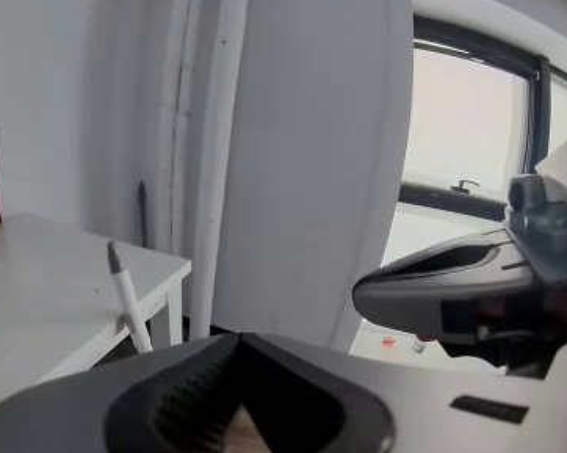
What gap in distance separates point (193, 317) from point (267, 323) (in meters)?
0.375

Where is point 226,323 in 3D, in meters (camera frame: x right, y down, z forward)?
(-0.275, 0.496, 1.127)

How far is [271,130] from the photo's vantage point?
2.812ft

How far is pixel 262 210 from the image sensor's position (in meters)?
0.948

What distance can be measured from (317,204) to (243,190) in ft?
0.970

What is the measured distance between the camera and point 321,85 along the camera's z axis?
79.5cm

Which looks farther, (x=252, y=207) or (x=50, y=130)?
(x=252, y=207)

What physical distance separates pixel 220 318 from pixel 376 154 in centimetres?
102.0

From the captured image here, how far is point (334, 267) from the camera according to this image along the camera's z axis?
983 millimetres

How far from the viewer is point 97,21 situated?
1.653ft

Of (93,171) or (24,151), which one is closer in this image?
(24,151)

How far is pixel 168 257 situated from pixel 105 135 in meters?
0.698

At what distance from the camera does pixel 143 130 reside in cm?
90.5

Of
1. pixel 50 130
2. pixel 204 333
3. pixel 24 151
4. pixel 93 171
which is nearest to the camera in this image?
pixel 24 151

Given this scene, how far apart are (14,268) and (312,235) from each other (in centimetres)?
91.0

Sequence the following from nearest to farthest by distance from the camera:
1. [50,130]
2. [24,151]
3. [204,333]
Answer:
1. [24,151]
2. [50,130]
3. [204,333]

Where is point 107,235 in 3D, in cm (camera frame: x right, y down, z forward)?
(-74.4, 5.0, 83.0)

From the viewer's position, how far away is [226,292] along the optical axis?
42.24 inches

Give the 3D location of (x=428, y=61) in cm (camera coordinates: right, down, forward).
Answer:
(75.9, -79.0, 97.5)

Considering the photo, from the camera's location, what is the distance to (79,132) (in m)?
0.591

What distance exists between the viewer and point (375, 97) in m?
0.789

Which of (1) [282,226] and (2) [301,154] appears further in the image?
(1) [282,226]

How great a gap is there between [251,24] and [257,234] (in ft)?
2.814
